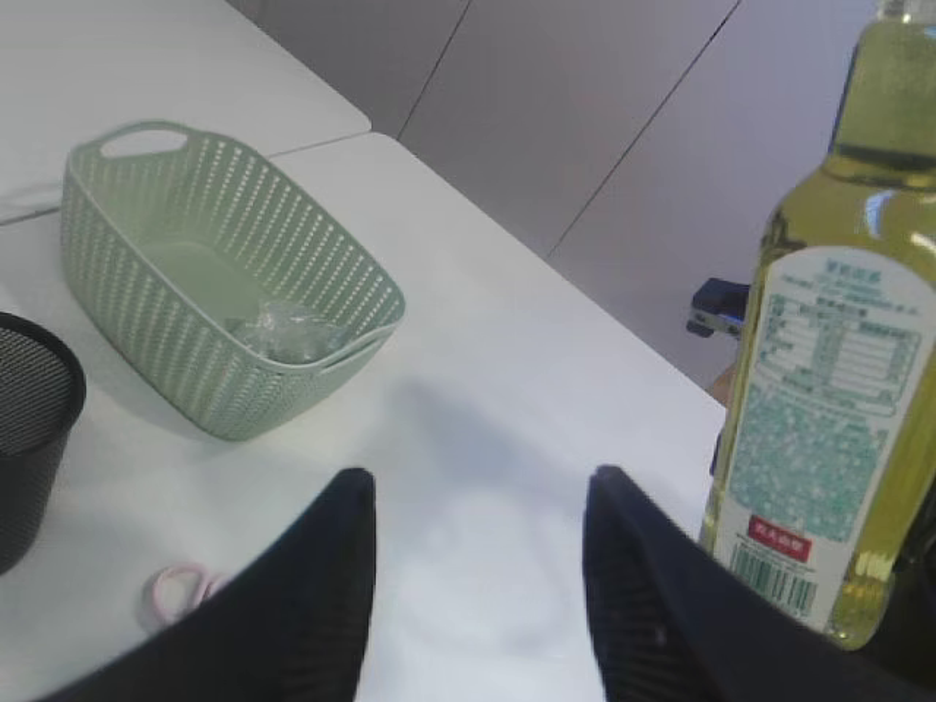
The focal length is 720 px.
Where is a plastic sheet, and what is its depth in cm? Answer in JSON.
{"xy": [285, 331], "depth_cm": 49.6}
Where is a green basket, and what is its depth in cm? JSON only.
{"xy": [177, 167], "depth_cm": 52.3}
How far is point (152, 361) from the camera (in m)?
0.440
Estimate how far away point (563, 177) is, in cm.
137.3
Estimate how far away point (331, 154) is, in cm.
79.1
